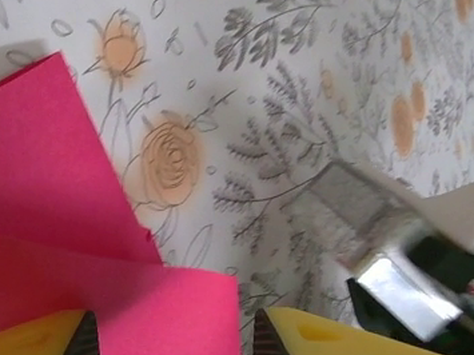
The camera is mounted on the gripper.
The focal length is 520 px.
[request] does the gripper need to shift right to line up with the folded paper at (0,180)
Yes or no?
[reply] no
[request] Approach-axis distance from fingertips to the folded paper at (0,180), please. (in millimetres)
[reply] Along where the gripper points, the separation between its tips and the folded paper at (0,180) is 35 mm.
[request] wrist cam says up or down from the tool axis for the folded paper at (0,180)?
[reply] To be aimed dead at the folded paper at (0,180), I should move in my camera view up.
